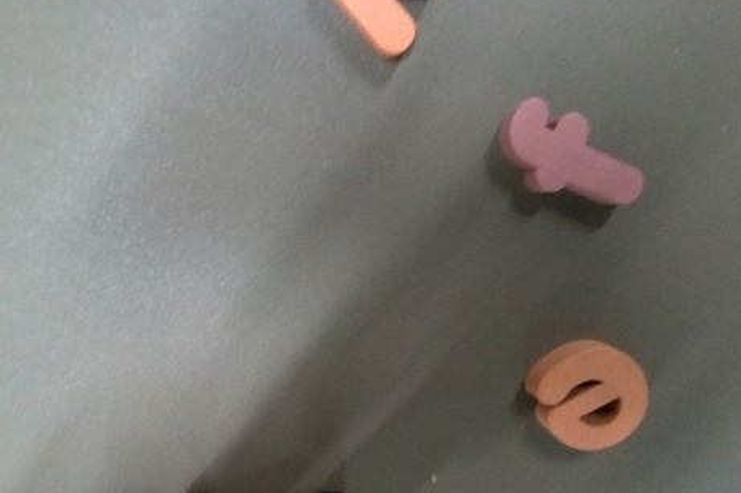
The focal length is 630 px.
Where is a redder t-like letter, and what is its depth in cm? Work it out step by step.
Position in the image: (571, 169)
Opposite edges: (537, 193), (587, 141)
Span in pixels = √((587 − 537)² + (193 − 141)²) = 72 px
Physical span ≈ 1.5 cm
Depth = focal length × physical span ÷ span in pixels = 630 × 1.5 ÷ 72 = 13.1 cm
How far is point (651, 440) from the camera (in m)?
0.15
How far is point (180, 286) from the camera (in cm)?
14.6
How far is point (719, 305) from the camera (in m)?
0.15
